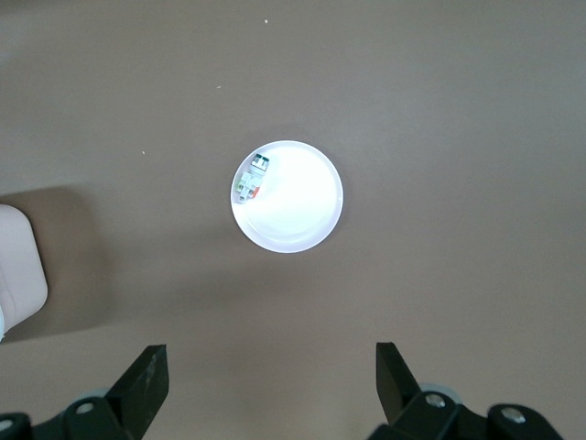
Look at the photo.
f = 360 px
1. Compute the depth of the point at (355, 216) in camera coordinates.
~60.2 centimetres
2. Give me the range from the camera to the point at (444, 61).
~56.9 centimetres
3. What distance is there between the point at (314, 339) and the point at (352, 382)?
~10.7 centimetres
